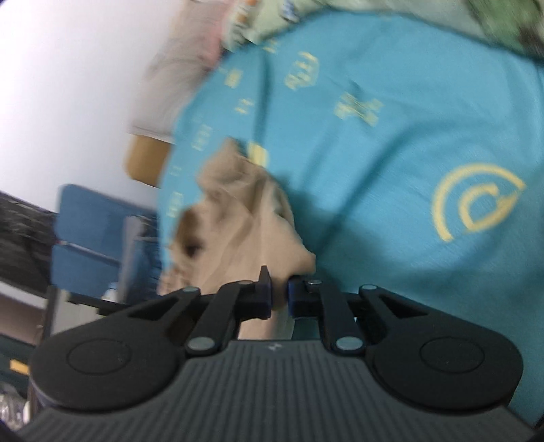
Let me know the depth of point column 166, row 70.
roughly 0.870 m

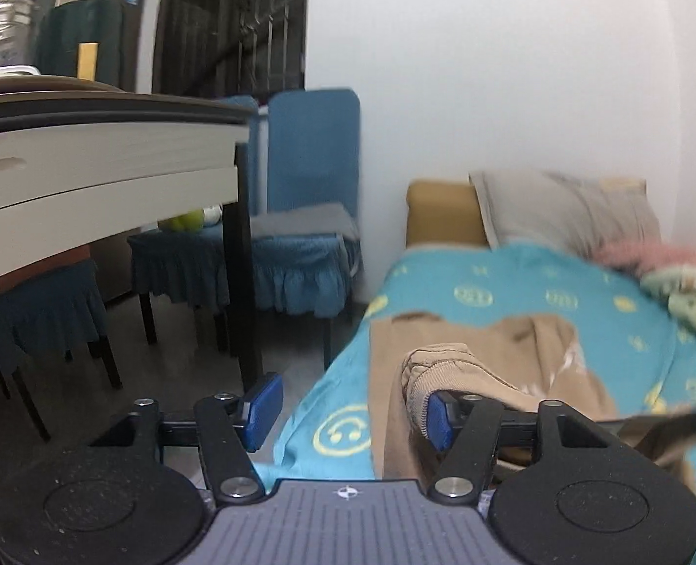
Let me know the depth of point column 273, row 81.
roughly 1.414 m

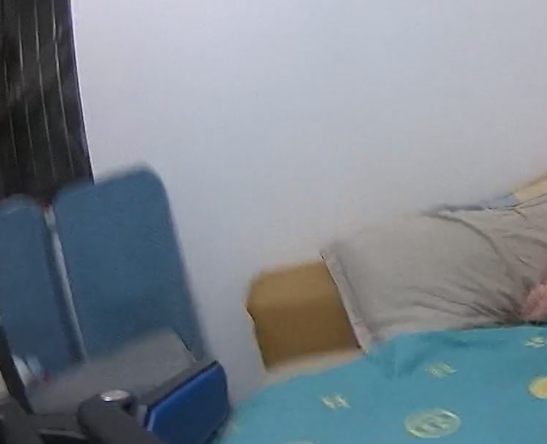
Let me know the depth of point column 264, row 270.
roughly 1.446 m

